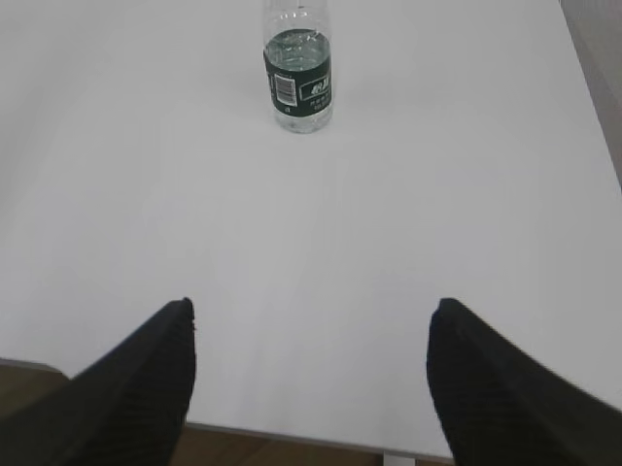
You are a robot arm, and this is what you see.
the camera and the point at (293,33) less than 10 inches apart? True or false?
False.

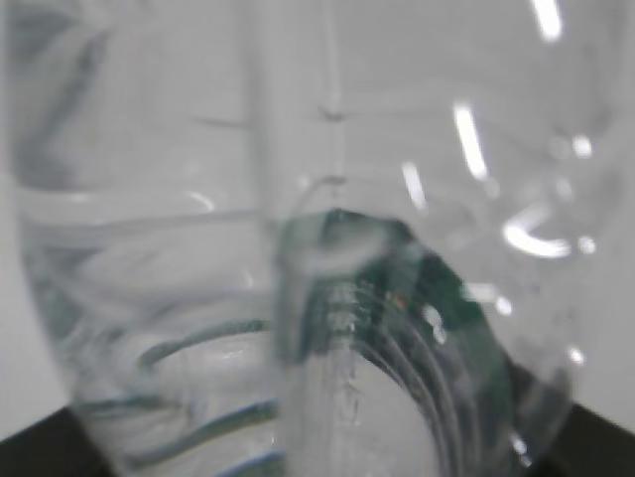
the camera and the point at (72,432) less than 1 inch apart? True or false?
False.

